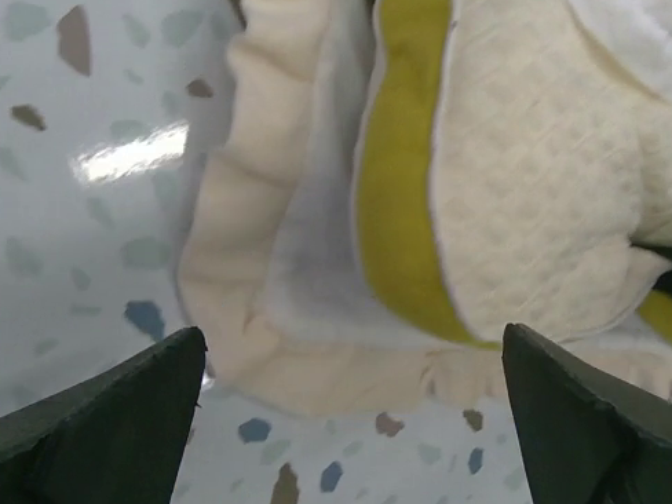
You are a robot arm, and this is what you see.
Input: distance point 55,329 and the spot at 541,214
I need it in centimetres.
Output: around 20.2 cm
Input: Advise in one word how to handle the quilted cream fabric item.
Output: Gently
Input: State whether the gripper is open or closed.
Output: It is open.
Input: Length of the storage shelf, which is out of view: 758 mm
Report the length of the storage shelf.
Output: The storage shelf is 758 mm long.
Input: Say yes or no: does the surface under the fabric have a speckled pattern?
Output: Yes, it does.
